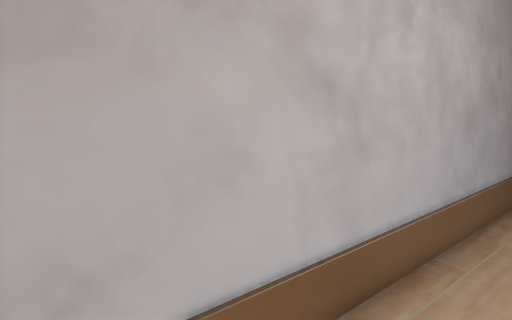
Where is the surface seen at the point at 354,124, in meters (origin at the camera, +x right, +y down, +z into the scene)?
(0.152, -0.055, 0.344)

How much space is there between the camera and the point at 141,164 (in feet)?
0.690

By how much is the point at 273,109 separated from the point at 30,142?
228 millimetres

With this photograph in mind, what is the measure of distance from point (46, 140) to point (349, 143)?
349 mm

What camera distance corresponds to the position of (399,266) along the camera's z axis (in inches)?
15.36

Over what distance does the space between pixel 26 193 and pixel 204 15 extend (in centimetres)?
22.5

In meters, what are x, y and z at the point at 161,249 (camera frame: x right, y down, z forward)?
(-0.093, 0.088, 0.220)

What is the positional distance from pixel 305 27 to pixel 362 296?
40.3 cm

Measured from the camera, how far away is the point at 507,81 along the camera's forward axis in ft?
2.058

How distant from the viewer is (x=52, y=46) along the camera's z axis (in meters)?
0.179

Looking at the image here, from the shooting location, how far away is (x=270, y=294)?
0.268 metres

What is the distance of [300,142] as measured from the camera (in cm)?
29.6

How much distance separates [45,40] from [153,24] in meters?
0.085

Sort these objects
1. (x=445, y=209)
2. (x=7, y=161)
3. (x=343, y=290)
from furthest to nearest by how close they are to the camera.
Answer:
(x=445, y=209) → (x=343, y=290) → (x=7, y=161)

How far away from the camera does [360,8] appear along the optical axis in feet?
1.128

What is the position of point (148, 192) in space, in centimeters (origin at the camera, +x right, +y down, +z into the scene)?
(-10.3, 3.1, 21.4)

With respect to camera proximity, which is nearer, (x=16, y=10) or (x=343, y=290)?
(x=16, y=10)

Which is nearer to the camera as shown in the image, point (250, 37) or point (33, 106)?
point (33, 106)

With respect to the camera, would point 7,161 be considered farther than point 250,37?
No

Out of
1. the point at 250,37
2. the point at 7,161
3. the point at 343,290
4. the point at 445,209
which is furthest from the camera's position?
the point at 445,209

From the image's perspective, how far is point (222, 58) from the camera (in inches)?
9.62

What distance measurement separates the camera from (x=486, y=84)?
563 millimetres

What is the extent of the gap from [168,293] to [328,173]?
0.800 feet
